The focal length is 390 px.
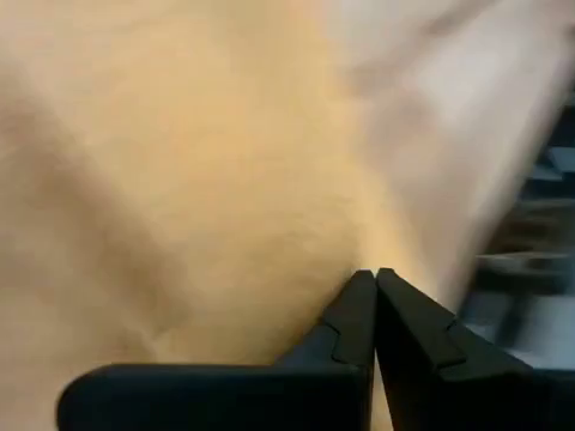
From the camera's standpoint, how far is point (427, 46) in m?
0.241

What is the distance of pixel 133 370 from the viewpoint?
37 millimetres

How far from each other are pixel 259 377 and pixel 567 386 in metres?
0.027

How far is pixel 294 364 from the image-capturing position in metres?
0.057

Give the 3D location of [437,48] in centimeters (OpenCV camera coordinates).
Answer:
(9.9, -11.0, 24.6)

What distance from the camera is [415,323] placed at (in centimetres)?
6.9

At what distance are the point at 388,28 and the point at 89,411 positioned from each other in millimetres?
240

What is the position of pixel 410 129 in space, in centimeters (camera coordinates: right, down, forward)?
(7.0, -4.8, 21.4)

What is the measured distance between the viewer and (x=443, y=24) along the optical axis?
0.257m

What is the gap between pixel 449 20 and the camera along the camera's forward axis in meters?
0.261

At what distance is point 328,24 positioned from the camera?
7.80 inches

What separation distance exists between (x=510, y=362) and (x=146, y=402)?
5.0cm

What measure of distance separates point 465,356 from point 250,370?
38mm

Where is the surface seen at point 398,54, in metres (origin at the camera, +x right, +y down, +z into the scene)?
(0.065, -0.095, 0.223)

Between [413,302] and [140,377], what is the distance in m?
0.058

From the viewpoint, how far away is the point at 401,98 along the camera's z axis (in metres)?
0.216

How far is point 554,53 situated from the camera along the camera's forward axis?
0.352 meters
